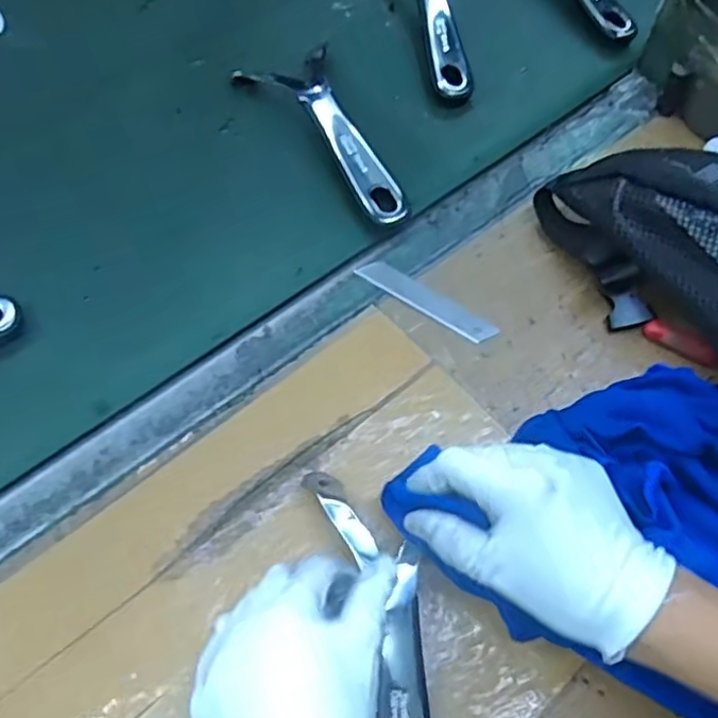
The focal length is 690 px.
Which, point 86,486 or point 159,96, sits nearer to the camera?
point 86,486

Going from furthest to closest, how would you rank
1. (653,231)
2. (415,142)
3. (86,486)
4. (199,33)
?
1. (199,33)
2. (415,142)
3. (653,231)
4. (86,486)

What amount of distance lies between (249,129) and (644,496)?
1.286 feet

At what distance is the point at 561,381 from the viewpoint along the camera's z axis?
0.459m

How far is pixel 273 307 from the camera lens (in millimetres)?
477

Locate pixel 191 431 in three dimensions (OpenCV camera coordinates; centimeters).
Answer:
(-10.3, 4.5, 42.7)

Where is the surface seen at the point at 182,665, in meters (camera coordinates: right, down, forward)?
(-0.094, 0.164, 0.371)

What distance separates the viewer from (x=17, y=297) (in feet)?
1.540

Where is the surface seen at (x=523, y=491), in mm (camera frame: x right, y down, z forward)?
(78, 63, 331)

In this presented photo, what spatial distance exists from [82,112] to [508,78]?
0.352 meters

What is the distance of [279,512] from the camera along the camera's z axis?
40.7cm

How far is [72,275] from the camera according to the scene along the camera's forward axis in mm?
482

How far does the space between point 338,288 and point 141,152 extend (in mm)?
196

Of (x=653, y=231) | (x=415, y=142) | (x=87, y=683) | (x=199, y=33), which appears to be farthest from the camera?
(x=199, y=33)

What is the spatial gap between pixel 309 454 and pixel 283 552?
0.198 ft

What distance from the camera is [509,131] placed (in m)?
0.563

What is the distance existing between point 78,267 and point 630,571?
0.396 m

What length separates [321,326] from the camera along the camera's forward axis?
0.466m

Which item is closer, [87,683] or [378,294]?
[87,683]

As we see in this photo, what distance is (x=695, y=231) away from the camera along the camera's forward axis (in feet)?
1.481

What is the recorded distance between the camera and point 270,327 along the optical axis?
0.465 meters

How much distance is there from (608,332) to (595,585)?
0.207 metres

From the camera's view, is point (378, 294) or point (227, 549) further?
point (378, 294)
